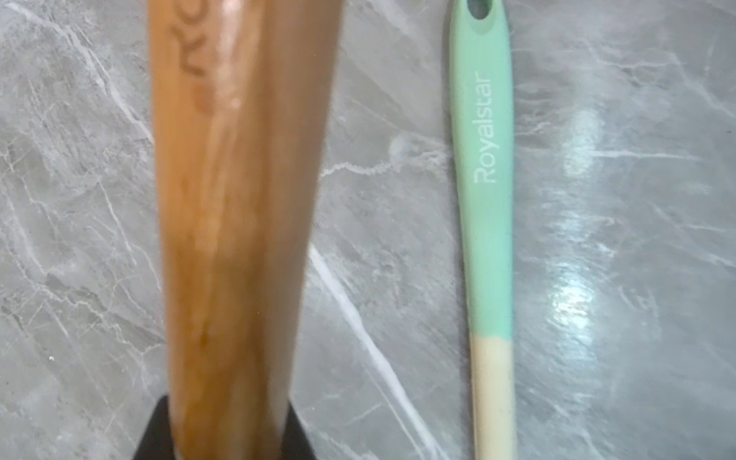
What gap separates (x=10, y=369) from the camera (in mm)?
190

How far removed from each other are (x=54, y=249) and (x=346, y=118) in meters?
0.138

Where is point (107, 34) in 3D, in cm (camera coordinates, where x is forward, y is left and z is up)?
(19.0, 11.7, 8.3)

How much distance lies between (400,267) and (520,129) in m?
0.061

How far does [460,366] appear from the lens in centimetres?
18.5

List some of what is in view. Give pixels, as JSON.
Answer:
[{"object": "wooden-handled spatula", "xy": [245, 60]}]

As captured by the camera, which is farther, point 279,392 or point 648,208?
point 648,208

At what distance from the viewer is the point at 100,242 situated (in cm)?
18.9

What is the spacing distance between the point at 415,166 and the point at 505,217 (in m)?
0.033

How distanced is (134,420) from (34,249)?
0.082m

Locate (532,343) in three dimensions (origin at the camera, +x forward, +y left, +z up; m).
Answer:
(0.184, -0.048, -0.032)

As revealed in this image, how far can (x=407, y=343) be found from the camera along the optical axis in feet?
0.608

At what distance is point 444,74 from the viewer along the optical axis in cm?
18.6

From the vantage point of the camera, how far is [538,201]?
0.185m

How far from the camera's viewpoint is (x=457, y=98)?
17.7cm

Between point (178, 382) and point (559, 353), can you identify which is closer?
point (178, 382)

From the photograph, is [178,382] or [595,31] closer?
[178,382]

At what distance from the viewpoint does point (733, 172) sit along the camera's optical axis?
18.3cm
